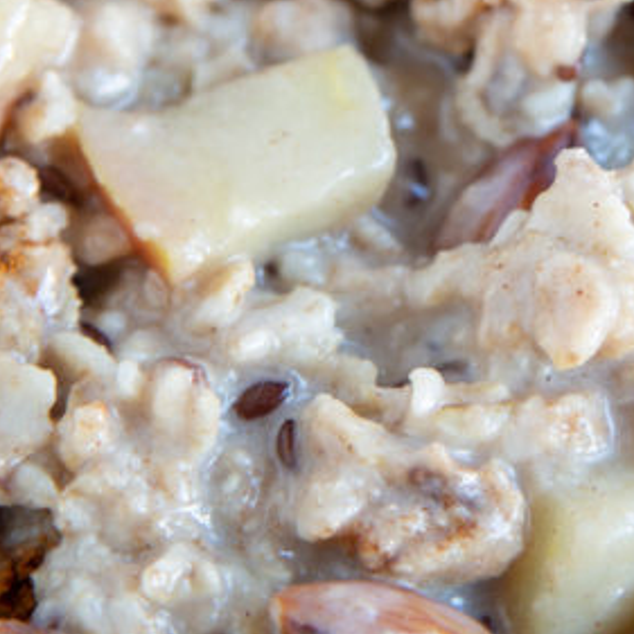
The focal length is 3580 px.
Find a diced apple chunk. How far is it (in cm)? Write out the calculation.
Location: (244, 161)
Edges: (107, 197), (386, 122)
Apparent size = sqrt((386 - 107)^2 + (197 - 122)^2) = 289 px
Real size ≈ 2.4 cm
Distance from the camera = focal length * real size / apparent size = 3580 * 2.4 / 289 = 29.7 cm
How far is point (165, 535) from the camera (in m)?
0.283
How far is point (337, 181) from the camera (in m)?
0.299
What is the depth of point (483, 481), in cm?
28.1
